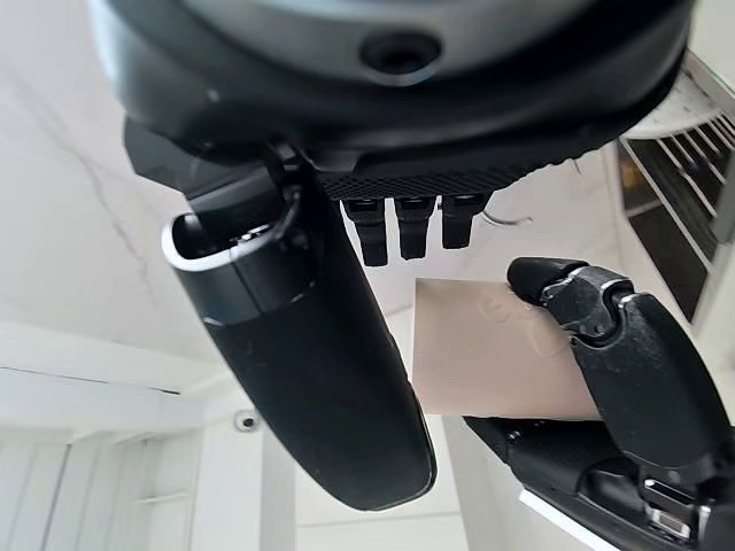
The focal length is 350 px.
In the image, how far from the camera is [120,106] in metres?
0.658

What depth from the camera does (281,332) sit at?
70 millimetres

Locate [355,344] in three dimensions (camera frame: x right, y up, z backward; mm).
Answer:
(-2, -13, -78)

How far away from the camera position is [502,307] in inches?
5.53

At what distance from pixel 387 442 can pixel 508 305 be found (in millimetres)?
80

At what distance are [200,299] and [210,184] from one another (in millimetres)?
23

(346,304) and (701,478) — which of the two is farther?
(701,478)

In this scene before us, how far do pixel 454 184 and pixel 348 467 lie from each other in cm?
7.5

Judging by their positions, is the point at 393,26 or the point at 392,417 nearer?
the point at 393,26

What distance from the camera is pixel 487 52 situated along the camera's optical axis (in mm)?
45

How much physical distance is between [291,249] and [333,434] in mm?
48

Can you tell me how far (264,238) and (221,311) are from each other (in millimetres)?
17

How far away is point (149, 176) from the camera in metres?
0.062

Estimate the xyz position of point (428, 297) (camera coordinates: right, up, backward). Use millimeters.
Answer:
(25, -4, -139)

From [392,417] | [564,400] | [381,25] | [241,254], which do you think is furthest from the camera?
[564,400]

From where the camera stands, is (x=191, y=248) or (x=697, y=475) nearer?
(x=191, y=248)

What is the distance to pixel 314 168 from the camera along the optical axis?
6.6 centimetres

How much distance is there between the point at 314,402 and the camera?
0.080 meters

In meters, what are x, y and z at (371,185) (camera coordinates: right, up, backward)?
(0.001, 0.023, -0.079)

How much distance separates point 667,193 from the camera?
622 mm

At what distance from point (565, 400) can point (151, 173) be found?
0.161 m

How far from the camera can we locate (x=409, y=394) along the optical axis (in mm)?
95

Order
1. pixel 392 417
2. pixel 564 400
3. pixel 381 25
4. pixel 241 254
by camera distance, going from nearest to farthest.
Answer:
pixel 381 25
pixel 241 254
pixel 392 417
pixel 564 400
